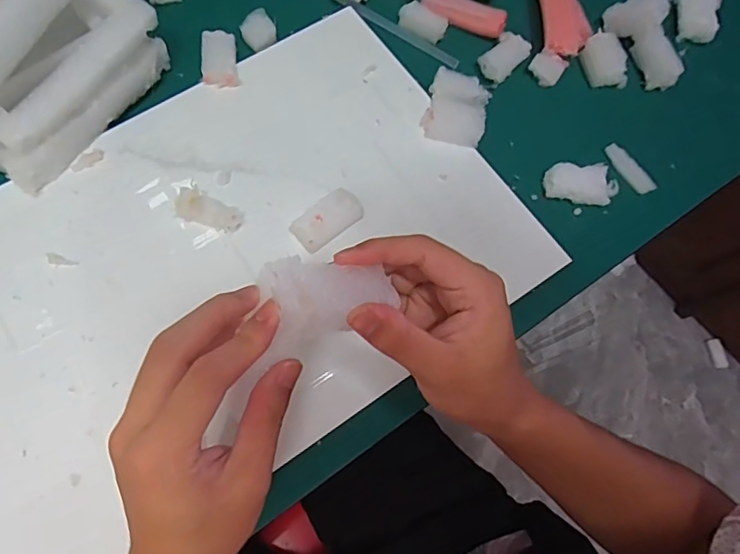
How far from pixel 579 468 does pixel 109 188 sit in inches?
15.17

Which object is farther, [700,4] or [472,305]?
[700,4]

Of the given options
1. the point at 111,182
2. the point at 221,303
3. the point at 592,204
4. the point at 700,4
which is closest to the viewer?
the point at 221,303

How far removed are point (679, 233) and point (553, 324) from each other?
29.9 centimetres

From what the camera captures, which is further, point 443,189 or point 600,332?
point 600,332

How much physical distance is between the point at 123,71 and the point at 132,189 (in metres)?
0.09

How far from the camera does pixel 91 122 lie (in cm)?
39.6

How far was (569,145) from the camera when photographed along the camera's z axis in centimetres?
46.3

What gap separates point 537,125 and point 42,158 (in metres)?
0.40

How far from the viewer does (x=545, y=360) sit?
116.5 cm

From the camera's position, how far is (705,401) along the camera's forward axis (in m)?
1.16

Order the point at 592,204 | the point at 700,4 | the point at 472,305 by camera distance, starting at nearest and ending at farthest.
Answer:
1. the point at 472,305
2. the point at 592,204
3. the point at 700,4

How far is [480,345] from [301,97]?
27.8 centimetres

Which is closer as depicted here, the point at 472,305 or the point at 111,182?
the point at 472,305

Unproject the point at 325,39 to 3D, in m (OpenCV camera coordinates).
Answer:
(-0.039, -0.208, 0.458)

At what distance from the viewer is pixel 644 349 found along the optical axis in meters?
1.19

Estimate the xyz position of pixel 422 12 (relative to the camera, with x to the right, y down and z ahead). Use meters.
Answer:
(0.046, -0.237, 0.475)

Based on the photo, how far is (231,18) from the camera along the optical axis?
473mm

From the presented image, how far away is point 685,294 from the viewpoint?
117.6 centimetres

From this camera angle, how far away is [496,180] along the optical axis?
433mm

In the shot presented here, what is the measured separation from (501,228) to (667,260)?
0.89 metres

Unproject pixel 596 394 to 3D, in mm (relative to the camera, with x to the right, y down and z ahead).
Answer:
(471, 246, 1151)

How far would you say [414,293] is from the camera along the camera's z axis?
0.983 ft
